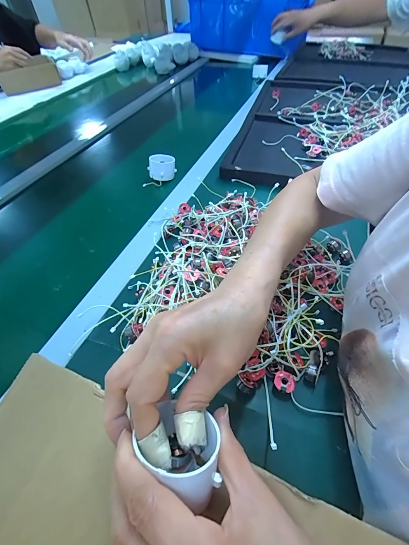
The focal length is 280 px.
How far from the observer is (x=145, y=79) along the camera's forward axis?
4.039ft

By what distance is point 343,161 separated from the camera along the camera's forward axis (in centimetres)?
26.0

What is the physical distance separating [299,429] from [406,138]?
0.261 meters

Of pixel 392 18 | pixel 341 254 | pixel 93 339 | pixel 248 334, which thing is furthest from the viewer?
pixel 392 18

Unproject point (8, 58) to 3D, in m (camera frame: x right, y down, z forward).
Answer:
(-0.723, -0.792, 0.974)

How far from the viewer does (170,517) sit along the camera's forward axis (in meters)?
0.123

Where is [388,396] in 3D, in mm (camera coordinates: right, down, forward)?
(118, 80, 183)

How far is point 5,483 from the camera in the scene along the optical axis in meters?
0.201

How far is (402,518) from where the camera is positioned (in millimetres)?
166

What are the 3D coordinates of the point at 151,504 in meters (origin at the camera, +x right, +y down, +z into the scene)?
(-0.024, 0.103, 0.125)

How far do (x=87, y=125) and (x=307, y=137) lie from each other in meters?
0.790

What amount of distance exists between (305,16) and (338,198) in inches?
44.52

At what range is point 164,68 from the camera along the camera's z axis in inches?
42.99

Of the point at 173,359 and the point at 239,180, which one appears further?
the point at 239,180

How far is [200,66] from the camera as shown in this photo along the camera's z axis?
1.139 meters

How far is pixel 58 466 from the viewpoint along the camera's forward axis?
0.665 ft

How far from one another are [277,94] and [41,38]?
133.7cm

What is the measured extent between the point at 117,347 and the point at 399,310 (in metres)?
0.269

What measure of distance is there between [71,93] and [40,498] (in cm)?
124.2

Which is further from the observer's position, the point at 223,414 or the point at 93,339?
the point at 93,339

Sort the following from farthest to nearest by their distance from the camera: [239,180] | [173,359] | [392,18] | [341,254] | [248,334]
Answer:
1. [392,18]
2. [239,180]
3. [341,254]
4. [248,334]
5. [173,359]

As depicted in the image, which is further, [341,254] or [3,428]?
[341,254]

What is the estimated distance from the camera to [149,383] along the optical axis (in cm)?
15.2
